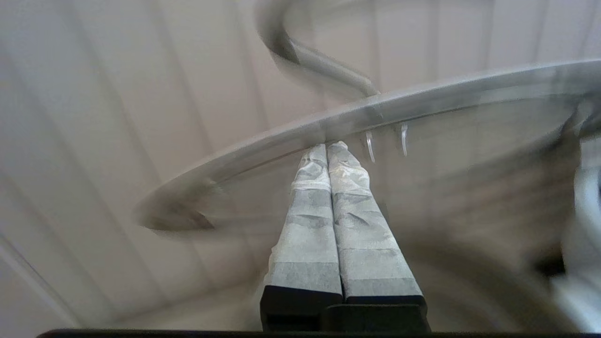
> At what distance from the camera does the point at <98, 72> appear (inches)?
12.0
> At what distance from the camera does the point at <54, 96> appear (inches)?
12.0
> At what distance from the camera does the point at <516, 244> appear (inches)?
18.2
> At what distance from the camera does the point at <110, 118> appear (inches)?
12.9
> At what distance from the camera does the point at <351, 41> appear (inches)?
13.5
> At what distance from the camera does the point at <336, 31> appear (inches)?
13.1
